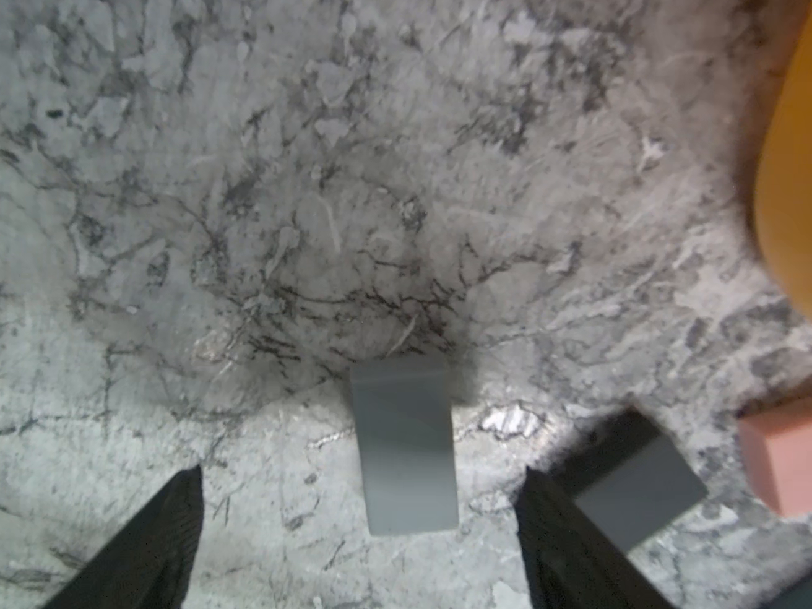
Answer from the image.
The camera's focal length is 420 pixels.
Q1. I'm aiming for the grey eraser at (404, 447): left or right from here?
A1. Right.

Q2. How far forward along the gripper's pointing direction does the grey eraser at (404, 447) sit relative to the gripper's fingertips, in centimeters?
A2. 0.9 centimeters.

